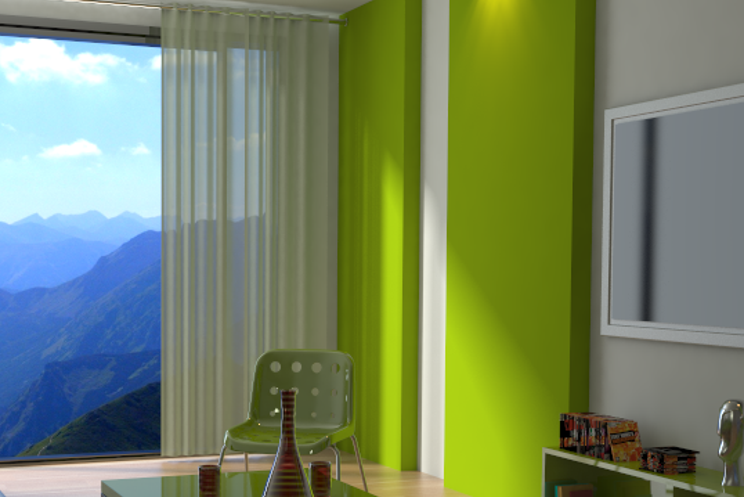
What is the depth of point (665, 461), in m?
4.478
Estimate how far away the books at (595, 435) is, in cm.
489.3
